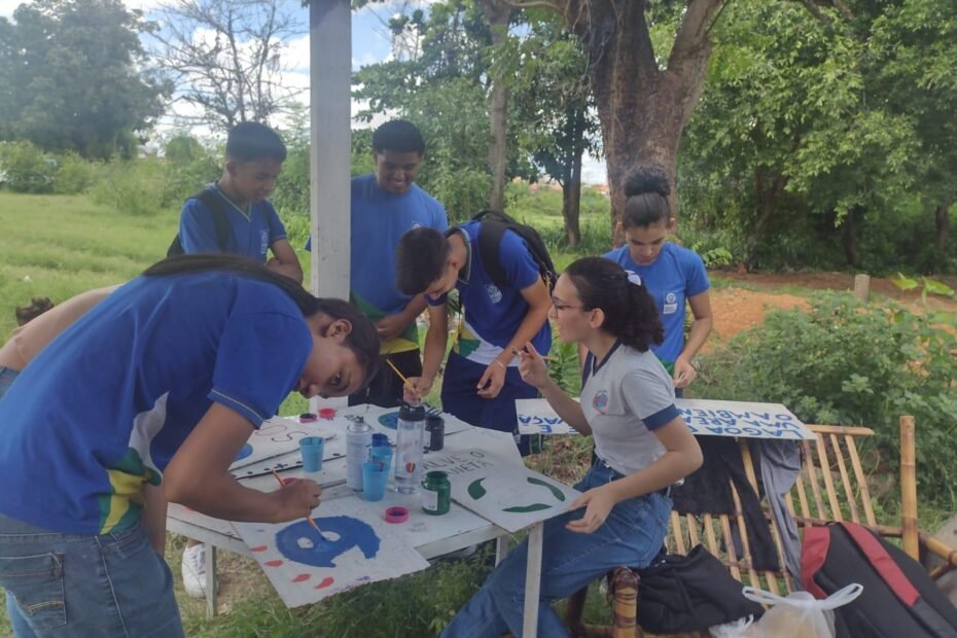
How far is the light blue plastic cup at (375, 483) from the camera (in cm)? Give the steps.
Edges: (376, 461), (372, 501)
Actual size ≈ 11.0 cm
Size in pixels = √((376 − 372)² + (501 − 461)²) = 40 px
Focal length ≈ 670 px
Distance = focal length × actual size / size in pixels = 670 × 11.0 / 40 = 184.2 cm
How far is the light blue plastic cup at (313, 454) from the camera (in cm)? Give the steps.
Edges: (311, 436), (311, 473)
Actual size ≈ 11.1 cm
Size in pixels = 473 − 436 = 37 px
Distance = focal length × actual size / size in pixels = 670 × 11.1 / 37 = 201.0 cm
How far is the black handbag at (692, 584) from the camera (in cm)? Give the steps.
Edges: (637, 608), (764, 608)
Actual size ≈ 34.7 cm
Size in pixels = 764 − 637 = 127 px
Distance = focal length × actual size / size in pixels = 670 × 34.7 / 127 = 183.1 cm
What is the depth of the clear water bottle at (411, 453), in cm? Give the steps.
Edges: (412, 404), (406, 493)
Actual size ≈ 24.8 cm
Size in pixels = √((412 − 406)² + (493 − 404)²) = 89 px
Distance = focal length × actual size / size in pixels = 670 × 24.8 / 89 = 186.7 cm
